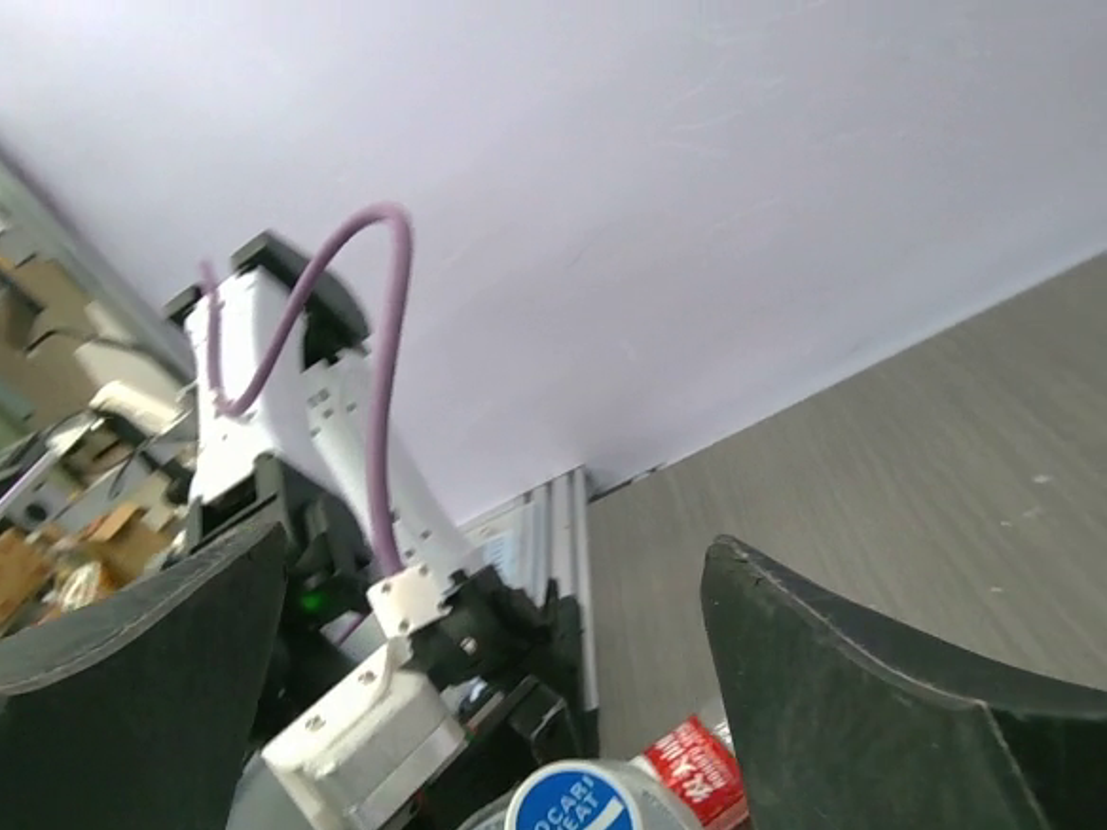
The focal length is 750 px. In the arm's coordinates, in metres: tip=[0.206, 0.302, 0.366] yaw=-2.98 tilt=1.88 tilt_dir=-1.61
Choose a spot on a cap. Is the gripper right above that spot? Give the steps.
Cap: at (573, 825)
Going straight down, the gripper lands at: (683, 796)
Offset right in the picture: about -0.012 m
Offset up in the picture: about -0.026 m
Picture right, in the arm's axes = (cos(yaw), sin(yaw)) = (cos(-2.98), sin(-2.98)) = (-0.987, -0.161)
Picture up, in the arm's axes = (-sin(yaw), cos(yaw)) = (0.161, -0.987)
Move = offset right * picture right + offset up * picture up = -0.012 * (-0.987, -0.161) + (-0.026) * (0.161, -0.987) = (0.008, 0.028) m
Target = tip + move = (0.206, 0.302) + (0.008, 0.028) = (0.214, 0.330) m
Length of the move = sqrt(0.008^2 + 0.028^2) = 0.029 m
Lined up (within 0.02 m)? 0.029 >= 0.02, so no
